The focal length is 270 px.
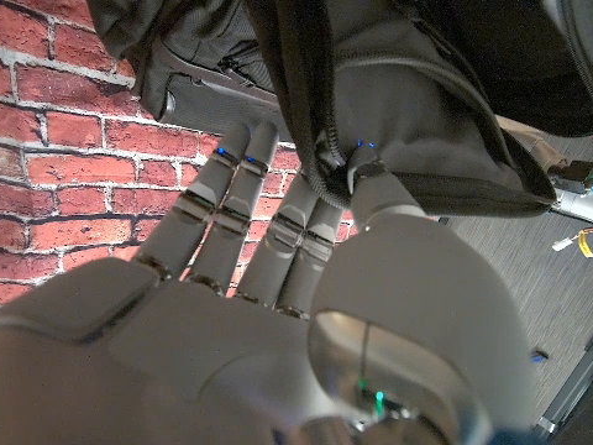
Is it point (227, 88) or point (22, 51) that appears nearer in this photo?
point (227, 88)

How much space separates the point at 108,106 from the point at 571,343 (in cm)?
232.5

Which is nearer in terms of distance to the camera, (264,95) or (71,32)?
(264,95)

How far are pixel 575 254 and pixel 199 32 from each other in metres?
2.16

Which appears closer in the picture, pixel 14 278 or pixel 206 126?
pixel 206 126

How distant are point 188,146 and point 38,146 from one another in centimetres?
27.7

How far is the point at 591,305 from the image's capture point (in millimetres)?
1545

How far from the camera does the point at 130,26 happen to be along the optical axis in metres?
0.23

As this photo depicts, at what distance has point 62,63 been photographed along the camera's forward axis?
491 millimetres

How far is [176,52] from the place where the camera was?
218mm

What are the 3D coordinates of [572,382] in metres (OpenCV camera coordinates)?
(1.528, 0.823, 1.571)

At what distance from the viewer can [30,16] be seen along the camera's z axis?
17.83 inches

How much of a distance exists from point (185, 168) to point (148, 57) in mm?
456

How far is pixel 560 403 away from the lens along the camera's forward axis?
1.59 m

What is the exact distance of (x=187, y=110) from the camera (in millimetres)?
308

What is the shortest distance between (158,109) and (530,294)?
2.17 meters

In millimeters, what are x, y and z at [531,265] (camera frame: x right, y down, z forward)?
(1424, 242, 1729)

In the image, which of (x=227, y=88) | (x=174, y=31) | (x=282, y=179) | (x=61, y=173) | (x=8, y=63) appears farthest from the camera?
(x=282, y=179)

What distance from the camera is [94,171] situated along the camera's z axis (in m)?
0.57

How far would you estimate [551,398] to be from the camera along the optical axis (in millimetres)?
1618

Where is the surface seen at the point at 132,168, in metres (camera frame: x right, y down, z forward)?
(-0.375, -0.113, 0.613)

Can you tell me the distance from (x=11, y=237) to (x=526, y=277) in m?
2.35

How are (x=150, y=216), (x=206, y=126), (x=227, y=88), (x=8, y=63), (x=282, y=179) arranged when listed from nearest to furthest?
1. (x=227, y=88)
2. (x=206, y=126)
3. (x=8, y=63)
4. (x=150, y=216)
5. (x=282, y=179)
